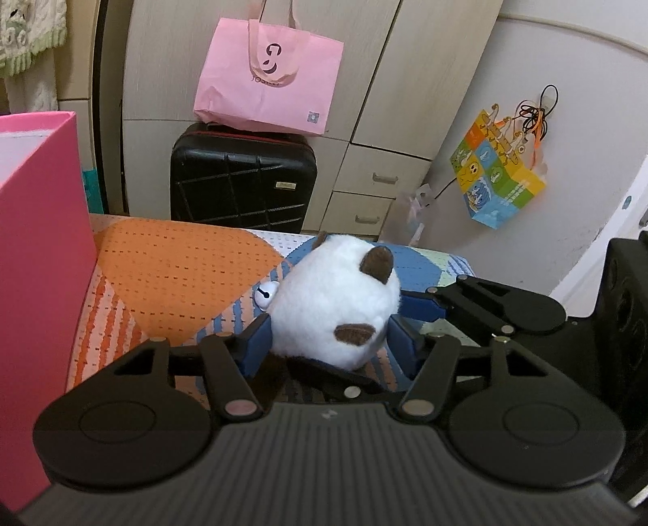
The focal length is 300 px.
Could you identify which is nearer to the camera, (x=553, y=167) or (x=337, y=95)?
(x=553, y=167)

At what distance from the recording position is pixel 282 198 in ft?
2.311

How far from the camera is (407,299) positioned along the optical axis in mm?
188

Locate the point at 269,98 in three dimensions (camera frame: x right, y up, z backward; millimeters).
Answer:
(-131, 340, -614)

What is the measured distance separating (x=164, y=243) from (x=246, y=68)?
549mm

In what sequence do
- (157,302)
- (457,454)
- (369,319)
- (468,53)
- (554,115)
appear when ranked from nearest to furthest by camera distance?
1. (457,454)
2. (369,319)
3. (157,302)
4. (554,115)
5. (468,53)

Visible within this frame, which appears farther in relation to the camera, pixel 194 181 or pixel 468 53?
pixel 468 53

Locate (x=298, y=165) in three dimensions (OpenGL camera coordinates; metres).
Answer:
(-0.066, 0.195, -0.678)

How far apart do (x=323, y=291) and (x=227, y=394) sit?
0.257 feet

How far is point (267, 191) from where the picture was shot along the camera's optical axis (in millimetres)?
681

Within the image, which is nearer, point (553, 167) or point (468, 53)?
point (553, 167)

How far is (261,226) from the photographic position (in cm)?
73.9

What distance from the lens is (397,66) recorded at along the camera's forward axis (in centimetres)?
74.7

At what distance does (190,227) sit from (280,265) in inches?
3.20

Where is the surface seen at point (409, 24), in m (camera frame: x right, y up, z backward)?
(0.231, 0.636, -0.655)

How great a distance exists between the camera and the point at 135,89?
601 millimetres

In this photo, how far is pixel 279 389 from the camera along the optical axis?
15.5 centimetres

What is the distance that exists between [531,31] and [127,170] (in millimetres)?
1304

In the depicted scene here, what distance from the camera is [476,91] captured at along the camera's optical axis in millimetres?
826

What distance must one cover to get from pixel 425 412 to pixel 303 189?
0.680 meters

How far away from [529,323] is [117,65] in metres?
1.172

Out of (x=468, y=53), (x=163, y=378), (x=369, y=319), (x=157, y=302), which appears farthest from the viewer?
(x=468, y=53)

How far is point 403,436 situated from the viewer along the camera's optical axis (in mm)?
51
